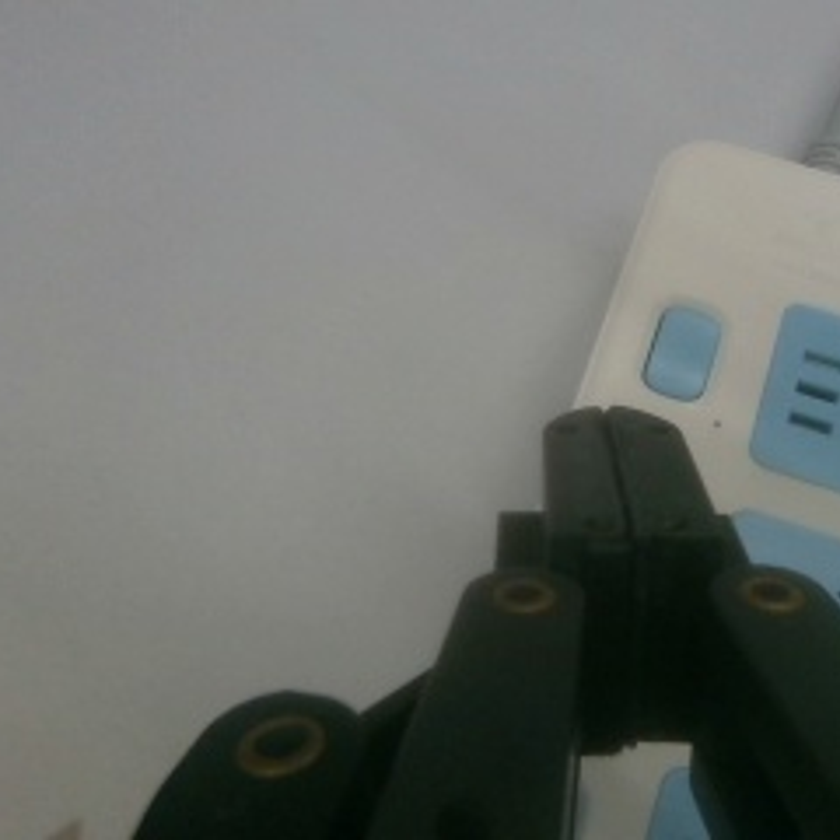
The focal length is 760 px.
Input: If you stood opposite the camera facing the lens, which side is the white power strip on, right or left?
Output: left
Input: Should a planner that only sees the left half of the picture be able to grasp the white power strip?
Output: no
